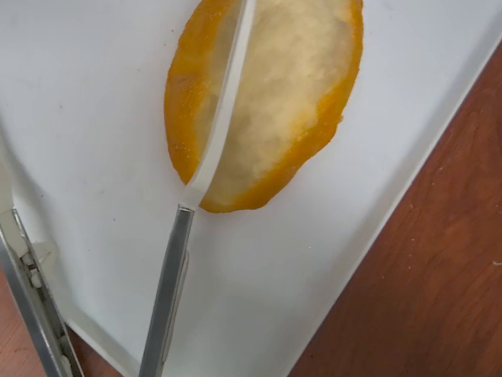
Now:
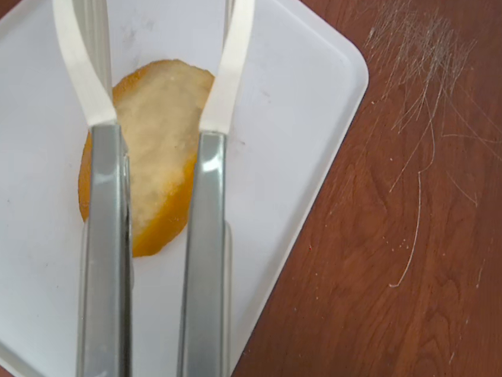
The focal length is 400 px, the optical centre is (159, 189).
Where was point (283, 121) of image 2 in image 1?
[402, 44]
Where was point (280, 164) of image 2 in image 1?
[391, 101]
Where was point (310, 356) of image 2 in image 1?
[391, 332]
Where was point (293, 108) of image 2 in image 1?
[417, 29]
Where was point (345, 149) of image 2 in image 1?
[470, 91]
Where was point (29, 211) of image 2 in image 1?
[86, 121]
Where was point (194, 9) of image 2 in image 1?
out of view
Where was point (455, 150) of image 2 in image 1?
out of view
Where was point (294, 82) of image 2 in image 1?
out of view
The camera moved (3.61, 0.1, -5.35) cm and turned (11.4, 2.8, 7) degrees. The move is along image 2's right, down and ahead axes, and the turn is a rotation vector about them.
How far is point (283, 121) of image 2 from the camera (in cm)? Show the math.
Match in image 1: (402, 44)
Lens distortion: small, but non-square pixels can throw off triangulation
Depth ≈ 34.8 cm
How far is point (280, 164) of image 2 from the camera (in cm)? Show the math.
Match in image 1: (391, 101)
Lens distortion: small, but non-square pixels can throw off triangulation
Depth ≈ 33.4 cm
